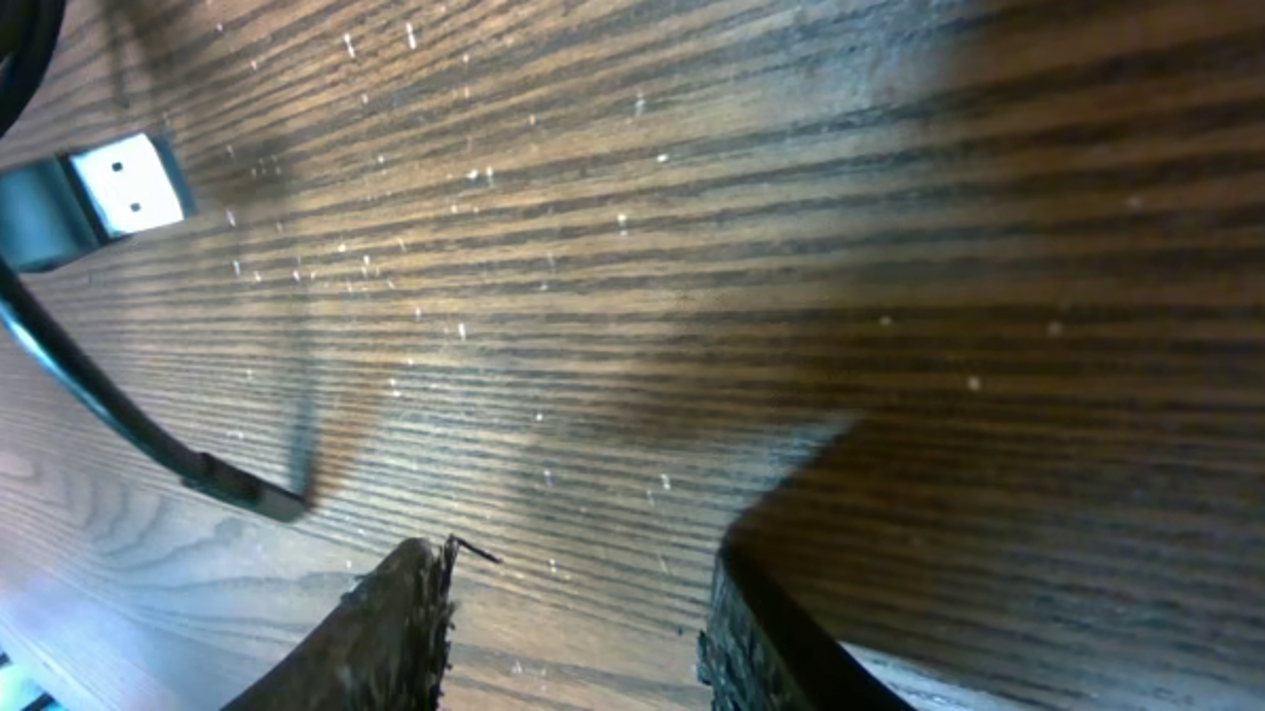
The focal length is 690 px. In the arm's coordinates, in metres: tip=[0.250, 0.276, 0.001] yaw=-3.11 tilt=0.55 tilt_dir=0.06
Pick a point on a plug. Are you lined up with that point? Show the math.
Plug: at (125, 180)
Where the gripper would land: (629, 528)
Error right in the picture ≈ -0.100 m
Error up in the picture ≈ 0.043 m
Picture right, in the arm's axes = (cos(yaw), sin(yaw)) = (cos(-3.11), sin(-3.11)) = (-1.000, -0.032)
Picture up, in the arm's axes = (-sin(yaw), cos(yaw)) = (0.032, -1.000)
Move = error right × picture right + error up × picture up = -0.100 × (-1.000, -0.032) + 0.043 × (0.032, -1.000) = (0.101, -0.040) m
Target = tip + move = (0.250, 0.276) + (0.101, -0.040) = (0.351, 0.236) m
Distance to move = √(0.101² + (-0.040)²) = 0.109 m
Lined up (within 0.02 m)? 0.109 ≥ 0.02, so no
